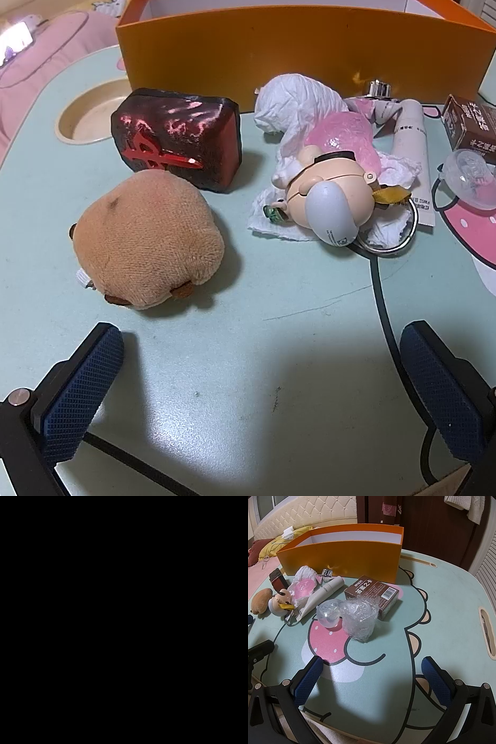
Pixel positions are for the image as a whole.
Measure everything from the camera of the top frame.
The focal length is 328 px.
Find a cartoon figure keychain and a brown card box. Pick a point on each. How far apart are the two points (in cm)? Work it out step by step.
Cartoon figure keychain: pixel (329, 194), depth ~ 10.6 cm
Brown card box: pixel (478, 128), depth ~ 15.3 cm
Gap across the image ~ 11.4 cm
Depth gap = 15.3 - 10.6 = 4.7 cm
Total distance = sqrt(gap across the image**2 + depth gap**2) = sqrt(11.4**2 + 4.7**2) = 12.3 cm
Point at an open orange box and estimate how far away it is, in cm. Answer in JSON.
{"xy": [306, 46], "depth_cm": 15.0}
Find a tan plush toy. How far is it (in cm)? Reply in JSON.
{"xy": [151, 243], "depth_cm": 9.7}
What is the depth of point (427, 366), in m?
0.08
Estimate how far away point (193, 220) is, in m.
0.10
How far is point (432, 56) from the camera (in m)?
0.17
